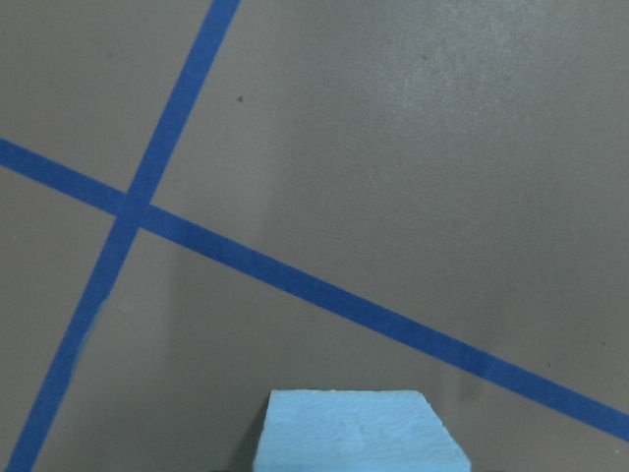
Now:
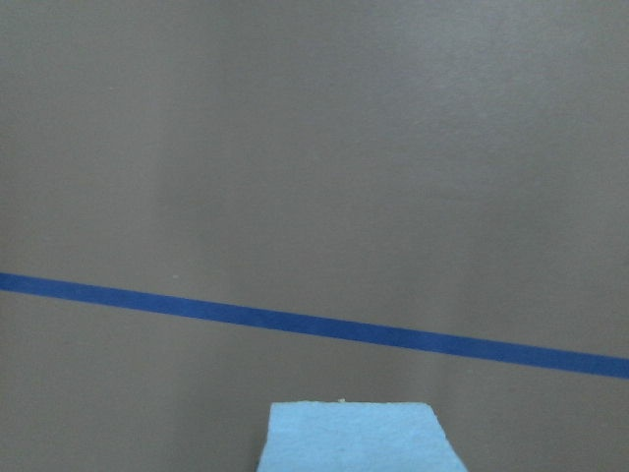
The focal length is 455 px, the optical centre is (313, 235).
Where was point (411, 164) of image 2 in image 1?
out of view
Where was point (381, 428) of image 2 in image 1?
moved
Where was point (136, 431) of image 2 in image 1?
out of view
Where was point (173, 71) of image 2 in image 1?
out of view
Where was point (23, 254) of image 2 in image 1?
out of view
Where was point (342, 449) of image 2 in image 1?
moved
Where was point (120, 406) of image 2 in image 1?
out of view
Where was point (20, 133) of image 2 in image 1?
out of view
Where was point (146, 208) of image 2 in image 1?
out of view
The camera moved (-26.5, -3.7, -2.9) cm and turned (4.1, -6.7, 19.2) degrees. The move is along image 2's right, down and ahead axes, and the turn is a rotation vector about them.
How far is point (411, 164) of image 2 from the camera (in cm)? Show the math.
Same point in image 1: out of view, so can't triangulate
Depth by eye ≈ 23.6 cm
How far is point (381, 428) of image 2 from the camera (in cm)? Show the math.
Same point in image 1: it moved, so can't triangulate
Depth by eye ≈ 14.5 cm
